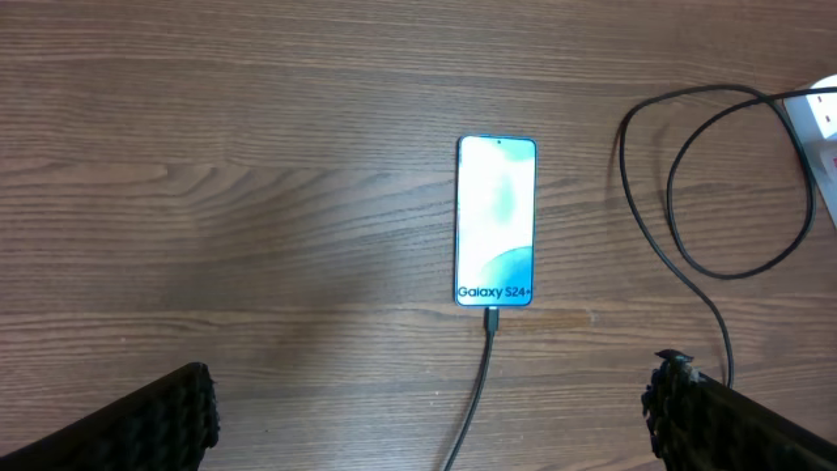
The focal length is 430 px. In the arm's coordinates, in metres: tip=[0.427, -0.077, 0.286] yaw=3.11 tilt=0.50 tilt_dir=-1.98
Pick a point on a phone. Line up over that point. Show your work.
Phone: at (498, 158)
Where the gripper would land: (355, 274)
Offset right in the image ≈ 0.131 m
Offset up in the image ≈ 0.107 m
Image right, in the arm's axes = (cos(yaw), sin(yaw)) = (cos(3.11), sin(3.11)) = (-1.000, 0.032)
Image up, in the arm's axes = (-sin(yaw), cos(yaw)) = (-0.032, -1.000)
Move = offset right × image right + offset up × image up = 0.131 × (-1.000, 0.032) + 0.107 × (-0.032, -1.000) = (-0.134, -0.103) m
New position = tip + move = (0.427, -0.077) + (-0.134, -0.103) = (0.293, -0.180) m
Length of the move = √((-0.134)² + (-0.103)²) = 0.169 m
Lined up before the move (within 0.02 m)? 0.169 ≥ 0.02, so no
